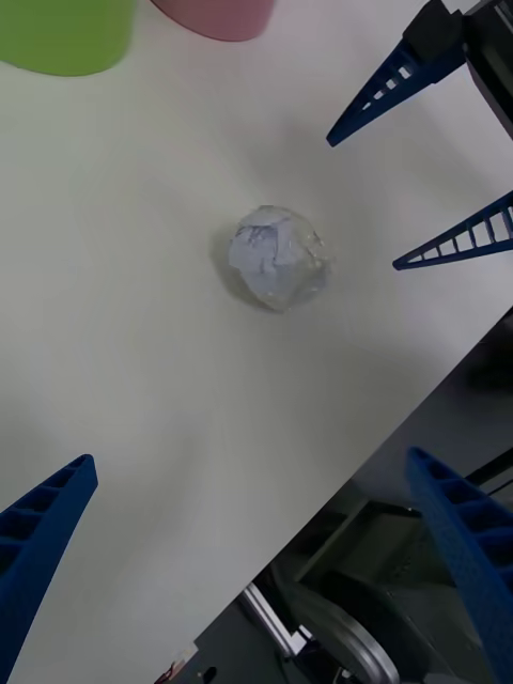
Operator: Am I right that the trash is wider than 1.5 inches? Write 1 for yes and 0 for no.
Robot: 1
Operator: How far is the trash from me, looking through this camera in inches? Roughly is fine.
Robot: 11
